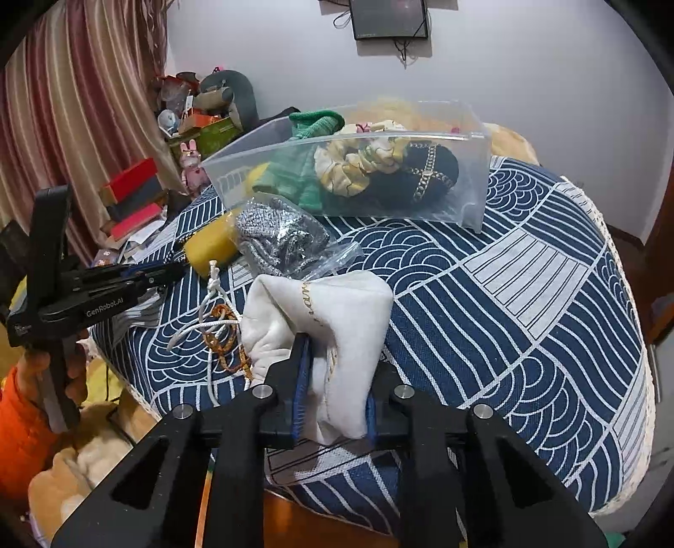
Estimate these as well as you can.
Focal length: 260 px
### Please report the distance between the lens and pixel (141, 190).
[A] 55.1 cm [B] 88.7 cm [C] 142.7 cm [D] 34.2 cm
[B] 88.7 cm

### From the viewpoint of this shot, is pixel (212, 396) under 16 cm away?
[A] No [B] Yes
[B] Yes

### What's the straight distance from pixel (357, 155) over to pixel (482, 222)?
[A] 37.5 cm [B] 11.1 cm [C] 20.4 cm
[B] 11.1 cm

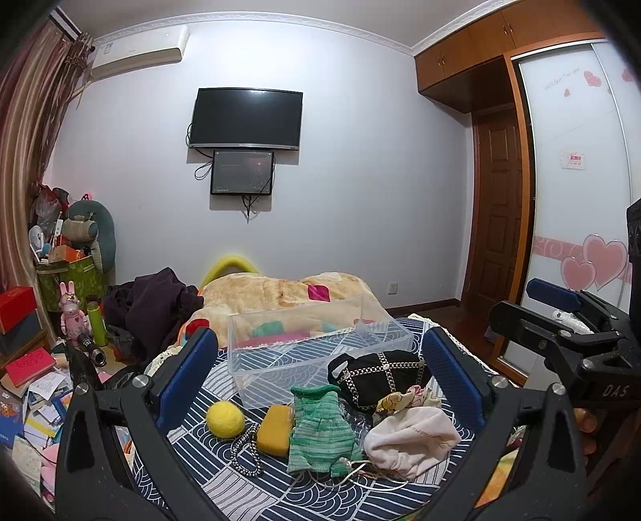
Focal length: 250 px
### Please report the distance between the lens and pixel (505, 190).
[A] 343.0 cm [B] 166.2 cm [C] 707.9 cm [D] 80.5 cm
[B] 166.2 cm

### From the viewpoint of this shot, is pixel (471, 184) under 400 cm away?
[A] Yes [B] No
[A] Yes

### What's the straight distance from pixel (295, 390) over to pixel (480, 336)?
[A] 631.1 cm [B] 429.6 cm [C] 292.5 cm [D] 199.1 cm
[D] 199.1 cm

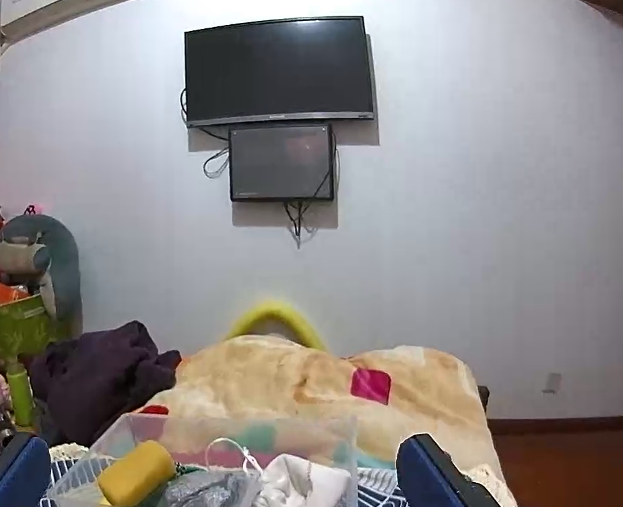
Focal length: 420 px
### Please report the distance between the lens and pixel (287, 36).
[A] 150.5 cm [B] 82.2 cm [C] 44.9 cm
[A] 150.5 cm

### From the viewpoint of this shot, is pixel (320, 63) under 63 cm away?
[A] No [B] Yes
[A] No

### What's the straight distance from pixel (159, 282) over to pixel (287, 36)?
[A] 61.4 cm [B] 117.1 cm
[B] 117.1 cm

